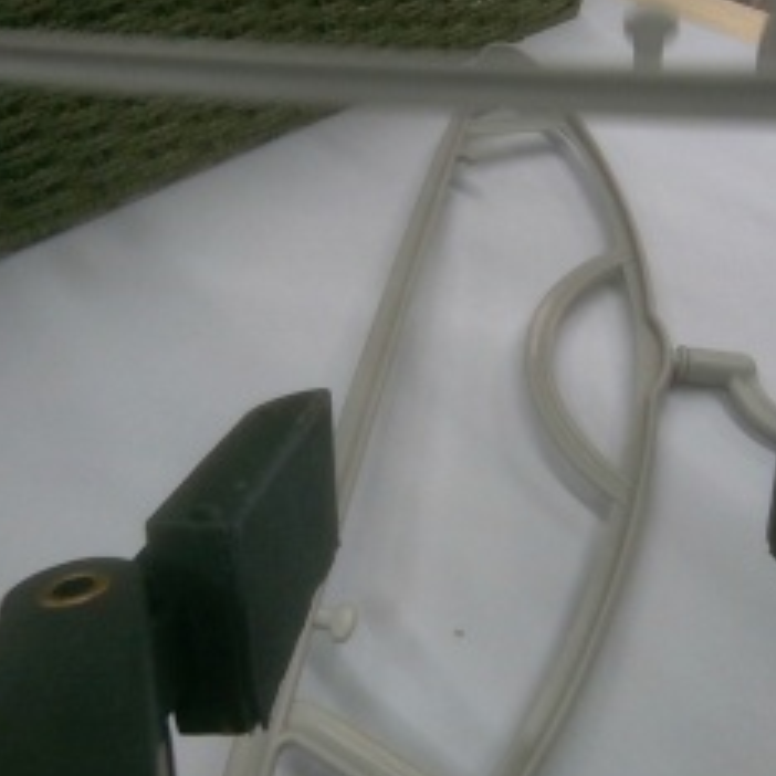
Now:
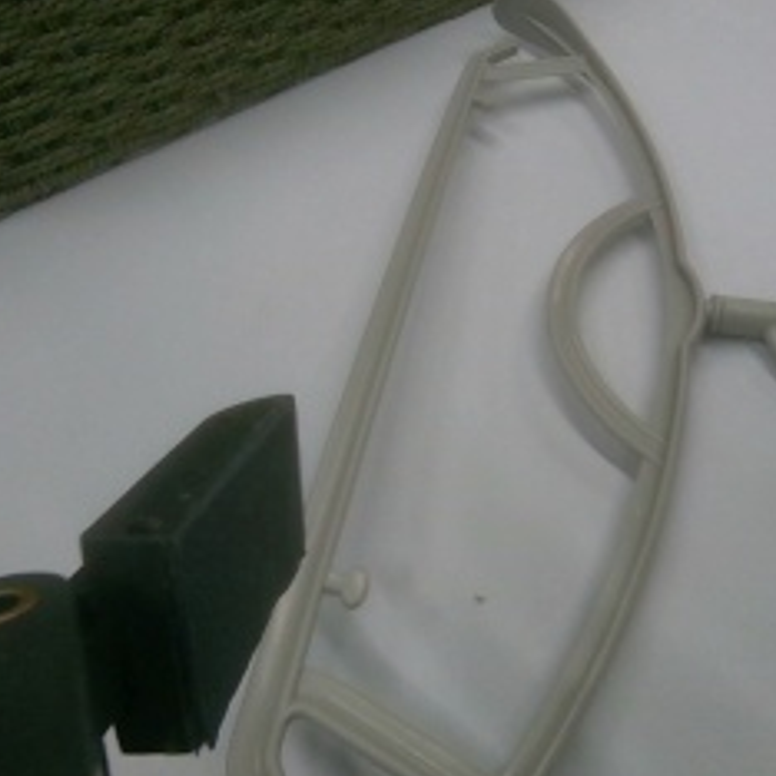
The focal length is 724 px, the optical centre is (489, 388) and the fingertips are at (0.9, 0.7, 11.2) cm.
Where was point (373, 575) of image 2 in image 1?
[360, 610]
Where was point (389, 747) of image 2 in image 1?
[374, 774]
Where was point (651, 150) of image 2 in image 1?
[624, 206]
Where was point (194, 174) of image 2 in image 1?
[188, 218]
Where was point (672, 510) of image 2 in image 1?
[640, 549]
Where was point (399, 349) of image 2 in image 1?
[385, 393]
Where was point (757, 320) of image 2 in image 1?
[721, 369]
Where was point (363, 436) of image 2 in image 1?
[350, 476]
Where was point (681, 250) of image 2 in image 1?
[651, 302]
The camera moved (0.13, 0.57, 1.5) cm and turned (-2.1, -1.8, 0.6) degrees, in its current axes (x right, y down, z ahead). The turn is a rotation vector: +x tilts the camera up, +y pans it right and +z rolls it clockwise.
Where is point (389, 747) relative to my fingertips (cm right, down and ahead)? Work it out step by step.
In image 1: (374, 774)
Lens distortion: small
Corrected for the turn = (374, 774) rotated by (2.1, 1.8, -0.6) degrees = (403, 740)
Disparity in x = 403 - 389 = 14 px
Pixels from centre = 403 - 489 = -86 px
Depth = (focal length * move right - pixels from centre * move ahead) / disparity = (724 * 0.13 - (-86) * 1.5) / 14 = (94.12 - (-129)) / 14 = 223.12 / 14 = 15.9 cm
Right of the camera = (x - centre x) * depth / focal length = (389 - 489) * 15.9 / 724 = -2.2 cm
Down from the camera = (y - centre y) * depth / focal length = (747 - 388) * 15.9 / 724 = 7.9 cm
Offset = (right, down, depth) - fingertips = (-2.2, 7.9, 15.9) - (0.9, 0.7, 11.2) = (-3.1, 7.2, 4.7) cm
Would the fingertips close on that exact spot? no
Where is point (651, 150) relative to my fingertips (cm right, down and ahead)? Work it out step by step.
In image 1: (624, 206)
Lens distortion: small
Corrected for the turn = (624, 206) rotated by (2.1, 1.8, -0.6) degrees = (647, 175)
Disparity in y = 175 - 150 = 25 px
Pixels from centre = 175 - 388 = -213 px
Depth = (focal length * move down - pixels from centre * move ahead) / disparity = (724 * 0.57 - (-213) * 1.5) / 25 = (412.68 - (-319.5)) / 25 = 732.18 / 25 = 29.3 cm
Right of the camera = (x - centre x) * depth / focal length = (651 - 489) * 29.3 / 724 = 6.6 cm
Down from the camera = (y - centre y) * depth / focal length = (150 - 388) * 29.3 / 724 = -9.6 cm
Offset = (right, down, depth) - fingertips = (6.6, -9.6, 29.3) - (0.9, 0.7, 11.2) = (5.7, -10.3, 18.1) cm
Would the fingertips close on that exact spot? no
